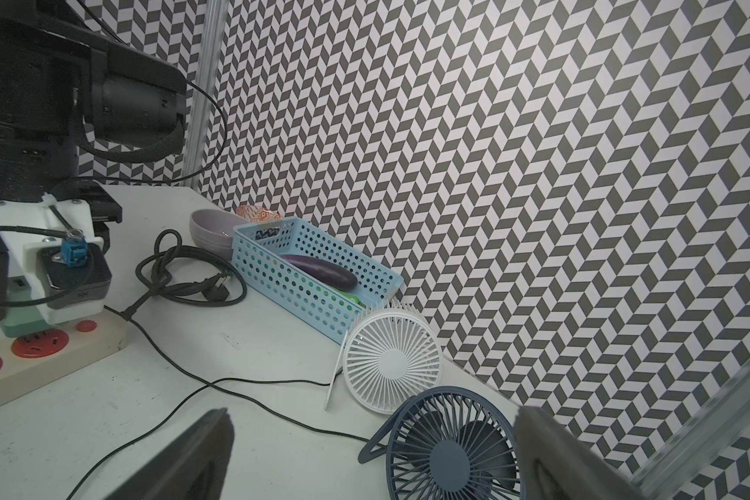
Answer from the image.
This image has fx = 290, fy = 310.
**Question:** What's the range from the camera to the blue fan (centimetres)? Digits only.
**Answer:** 26.4

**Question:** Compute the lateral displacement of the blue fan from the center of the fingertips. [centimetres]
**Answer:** right by 8.3

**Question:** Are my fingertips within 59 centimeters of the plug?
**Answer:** yes

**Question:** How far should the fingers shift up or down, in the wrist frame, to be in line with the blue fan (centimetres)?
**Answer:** down by 18.1

